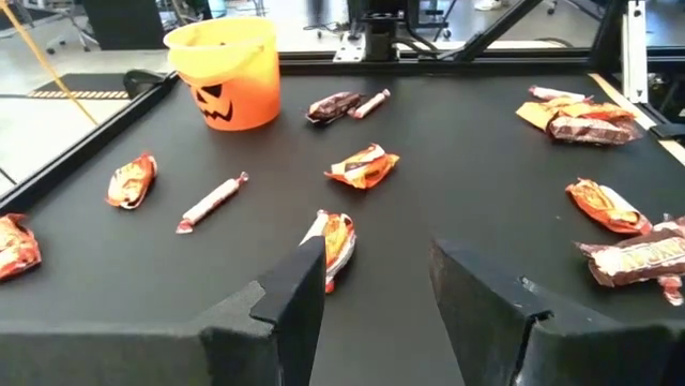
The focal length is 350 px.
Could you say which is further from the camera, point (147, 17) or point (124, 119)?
point (147, 17)

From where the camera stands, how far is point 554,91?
0.495 metres

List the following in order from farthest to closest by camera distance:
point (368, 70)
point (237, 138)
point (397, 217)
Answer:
1. point (368, 70)
2. point (237, 138)
3. point (397, 217)

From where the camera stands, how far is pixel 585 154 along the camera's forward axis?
15.38 inches

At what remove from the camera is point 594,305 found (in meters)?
0.249

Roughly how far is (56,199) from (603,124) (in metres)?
0.627

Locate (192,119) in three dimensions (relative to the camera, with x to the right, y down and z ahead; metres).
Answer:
(-0.227, -0.113, 0.511)

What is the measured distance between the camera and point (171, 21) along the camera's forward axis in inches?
149.68

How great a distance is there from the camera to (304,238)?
30.7 cm

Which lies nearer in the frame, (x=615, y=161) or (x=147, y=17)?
(x=615, y=161)

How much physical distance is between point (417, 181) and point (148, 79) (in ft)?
1.643

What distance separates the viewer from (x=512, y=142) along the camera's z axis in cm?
41.8

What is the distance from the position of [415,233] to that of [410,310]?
7.9cm

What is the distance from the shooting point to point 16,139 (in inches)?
92.54

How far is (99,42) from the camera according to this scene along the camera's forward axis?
3.688 metres

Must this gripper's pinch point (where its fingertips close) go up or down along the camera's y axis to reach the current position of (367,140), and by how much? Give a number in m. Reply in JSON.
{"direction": "up", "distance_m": 0.089}

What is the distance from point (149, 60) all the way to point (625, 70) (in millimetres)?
3945

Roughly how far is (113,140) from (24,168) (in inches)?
89.30

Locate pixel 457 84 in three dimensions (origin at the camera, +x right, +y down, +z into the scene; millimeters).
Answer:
(181, -180, 556)

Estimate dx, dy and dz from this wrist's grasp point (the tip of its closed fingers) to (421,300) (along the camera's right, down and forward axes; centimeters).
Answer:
(4.7, 6.0, 15.1)

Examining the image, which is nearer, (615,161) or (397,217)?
(397,217)

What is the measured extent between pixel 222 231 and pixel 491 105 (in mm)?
398

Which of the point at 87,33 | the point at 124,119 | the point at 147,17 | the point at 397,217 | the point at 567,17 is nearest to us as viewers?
the point at 397,217

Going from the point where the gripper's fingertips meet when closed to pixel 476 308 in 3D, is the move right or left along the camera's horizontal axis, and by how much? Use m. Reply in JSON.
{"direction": "right", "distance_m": 0.019}

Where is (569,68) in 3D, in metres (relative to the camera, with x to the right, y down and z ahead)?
(0.376, -0.214, 0.574)

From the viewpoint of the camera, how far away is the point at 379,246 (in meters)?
0.305

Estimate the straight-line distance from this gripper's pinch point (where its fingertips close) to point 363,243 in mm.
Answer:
199
